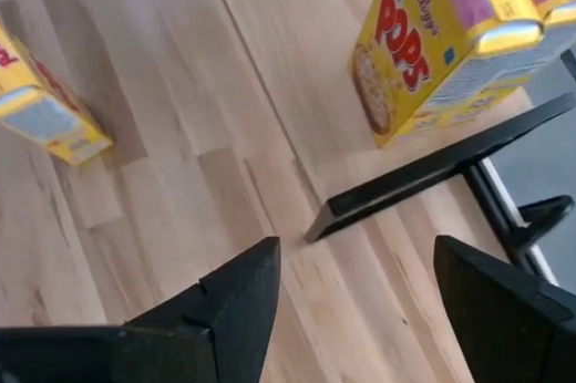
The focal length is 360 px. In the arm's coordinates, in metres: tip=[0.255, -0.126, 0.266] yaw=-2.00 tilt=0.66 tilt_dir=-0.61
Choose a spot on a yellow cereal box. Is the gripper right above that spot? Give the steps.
Yellow cereal box: at (27, 99)
Where the gripper would land: (300, 281)
Offset right in the picture ≈ -0.210 m
Offset up in the picture ≈ 0.120 m
Picture right, in the arm's axes = (cos(yaw), sin(yaw)) = (cos(-2.00), sin(-2.00)) = (-0.416, -0.909)
Picture up, in the arm's axes = (-sin(yaw), cos(yaw)) = (0.909, -0.416)
Move = offset right × picture right + offset up × picture up = -0.210 × (-0.416, -0.909) + 0.120 × (0.909, -0.416) = (0.196, 0.141) m
New position = tip + move = (0.255, -0.126) + (0.196, 0.141) = (0.451, 0.015) m
Length of the move = √(0.196² + 0.141²) = 0.241 m
Lined up (within 0.02 m)? 0.241 ≥ 0.02, so no
